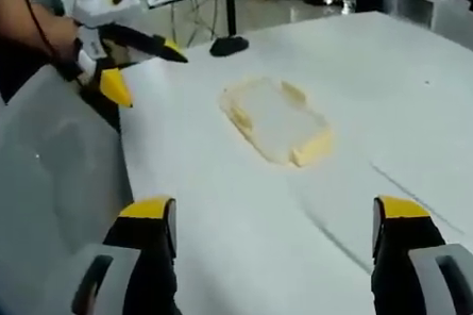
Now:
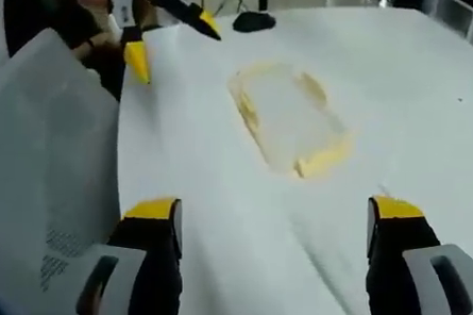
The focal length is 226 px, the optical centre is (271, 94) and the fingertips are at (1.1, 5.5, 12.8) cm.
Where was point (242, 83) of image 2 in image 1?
[233, 98]
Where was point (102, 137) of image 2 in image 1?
[110, 163]
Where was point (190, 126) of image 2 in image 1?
[190, 140]
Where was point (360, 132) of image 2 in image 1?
[343, 124]
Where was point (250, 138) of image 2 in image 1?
[245, 142]
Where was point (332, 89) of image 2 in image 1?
[310, 92]
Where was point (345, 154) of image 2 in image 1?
[334, 143]
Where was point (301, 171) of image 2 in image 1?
[297, 162]
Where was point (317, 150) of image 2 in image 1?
[308, 143]
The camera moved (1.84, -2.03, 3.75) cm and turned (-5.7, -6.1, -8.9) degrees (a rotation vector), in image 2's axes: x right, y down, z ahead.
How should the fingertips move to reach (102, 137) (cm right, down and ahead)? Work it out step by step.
In image 1: (110, 163)
Lens distortion: large, but it mostly cancels out here
With the camera's turn undone = (110, 163) rotated by (5.7, 6.1, 8.9) degrees = (140, 114)
Shift in x = 140 − 102 = 38 px
Pixels from centre = 140 − 271 = -131 px
Depth = (focal length × move right − pixels from centre × move ahead) / shift = (226 × 1.84 − (-131) × 3.75) / 38 = (415.84 − (-491.25)) / 38 = 907.09 / 38 = 23.9 cm
Right of the camera ≈ -22.9 cm
Down from the camera ≈ 5.9 cm
Offset = (right, down, depth) − fingertips = (-22.9, 5.9, 23.9) − (1.1, 5.5, 12.8) = (-24.0, 0.4, 11.1) cm
Between the fingers? no
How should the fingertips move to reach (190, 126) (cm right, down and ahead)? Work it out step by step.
In image 1: (190, 140)
Lens distortion: too large to triangulate
Estimated depth ≈ 27.4 cm
Right of the camera ≈ -10.3 cm
Down from the camera ≈ 4.1 cm
Offset = (right, down, depth) − fingertips = (-10.3, 4.1, 27.4) − (1.1, 5.5, 12.8) = (-11.4, -1.4, 14.6) cm
Between the fingers? no
